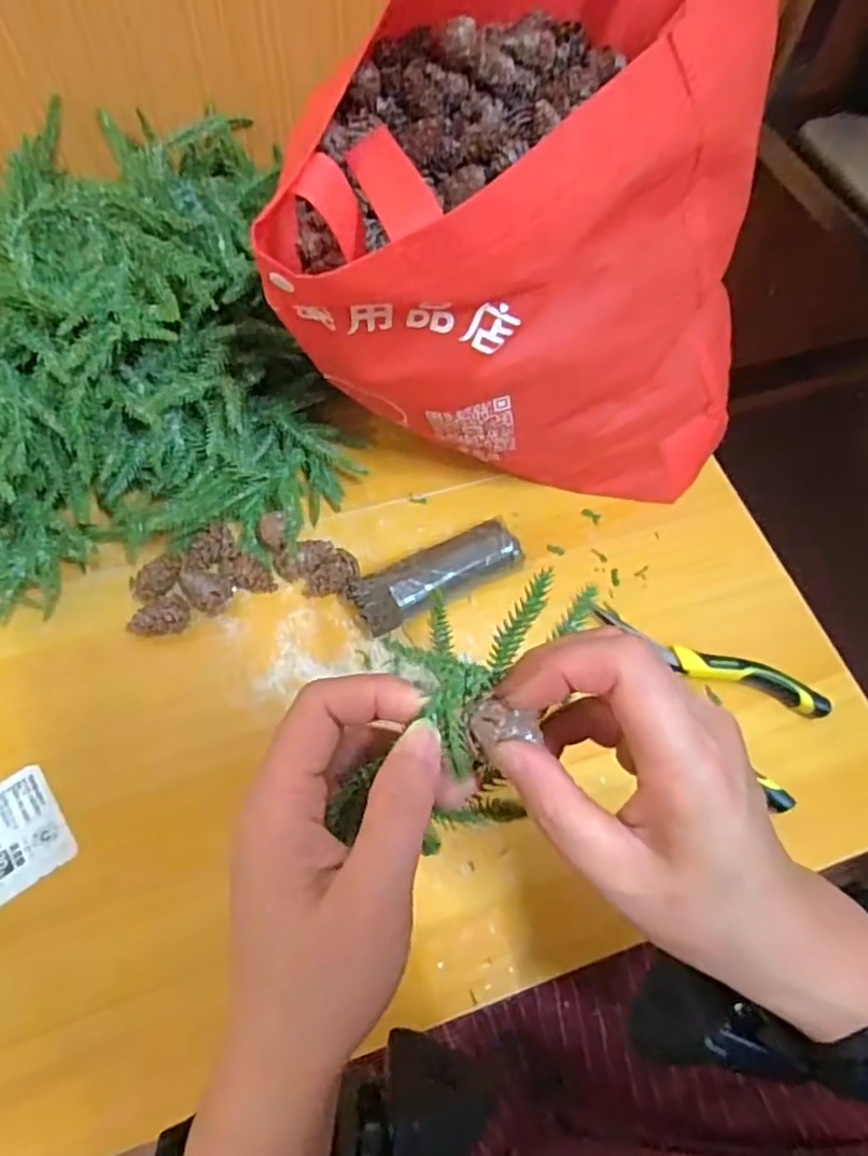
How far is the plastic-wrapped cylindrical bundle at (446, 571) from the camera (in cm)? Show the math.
Edges: (357, 617), (515, 537)
Real span ≈ 11.0 cm
Span in pixels = √((515 − 357)² + (617 − 537)²) = 177 px
Focal length ≈ 680 px
Distance from the camera = focal length × real span ÷ span in pixels = 680 × 11.0 ÷ 177 = 42.3 cm
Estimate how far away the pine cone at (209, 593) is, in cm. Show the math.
Edges: (181, 589), (232, 589)
Real span ≈ 3.2 cm
Span in pixels = 232 − 181 = 51 px
Distance from the camera = focal length × real span ÷ span in pixels = 680 × 3.2 ÷ 51 = 42.7 cm
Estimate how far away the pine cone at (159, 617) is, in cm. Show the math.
Edges: (126, 629), (190, 608)
Real span ≈ 4.0 cm
Span in pixels = √((190 − 126)² + (629 − 608)²) = 67 px
Distance from the camera = focal length × real span ÷ span in pixels = 680 × 4.0 ÷ 67 = 40.6 cm
